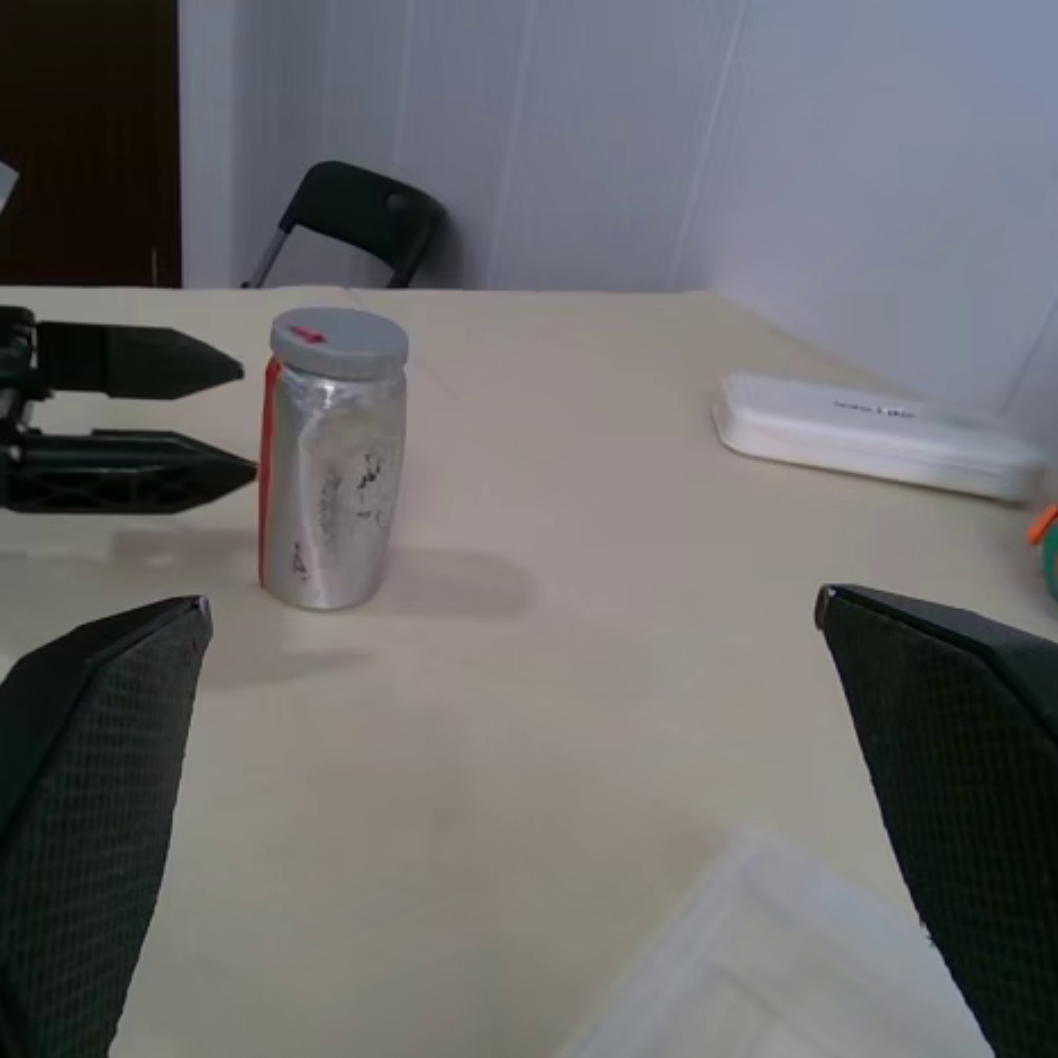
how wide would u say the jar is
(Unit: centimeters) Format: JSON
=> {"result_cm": 4.9}
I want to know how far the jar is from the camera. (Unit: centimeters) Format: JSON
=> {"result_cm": 31.2}
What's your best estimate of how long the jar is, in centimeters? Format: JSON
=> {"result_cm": 11.2}
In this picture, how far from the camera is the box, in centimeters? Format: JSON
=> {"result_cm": 23.3}
